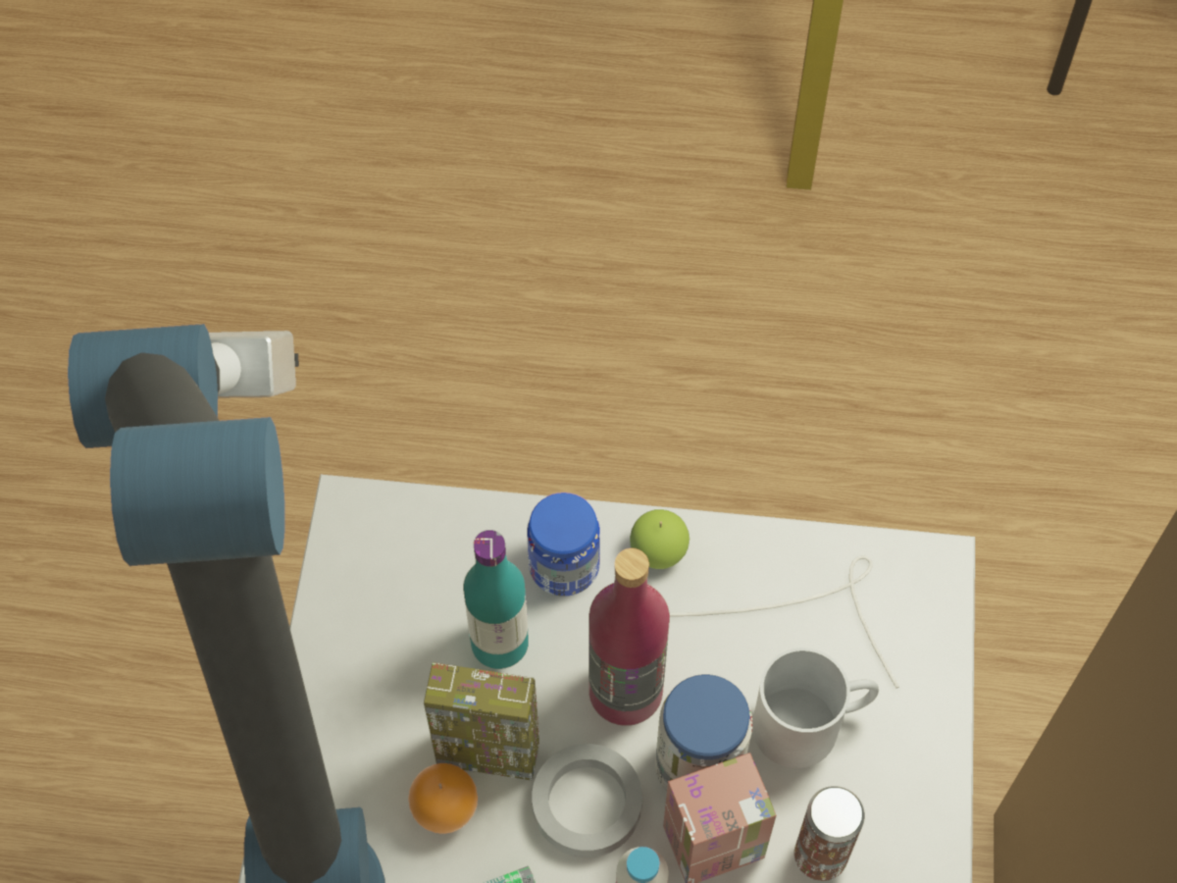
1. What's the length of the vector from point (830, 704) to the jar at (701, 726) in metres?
They're about 0.20 m apart.
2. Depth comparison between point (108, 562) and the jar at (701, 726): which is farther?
Point (108, 562) is further away.
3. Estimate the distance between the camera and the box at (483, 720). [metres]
About 1.74 m.
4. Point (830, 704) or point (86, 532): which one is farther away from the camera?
Point (86, 532) sits farther back.
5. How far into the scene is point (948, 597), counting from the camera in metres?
It's 1.97 m away.
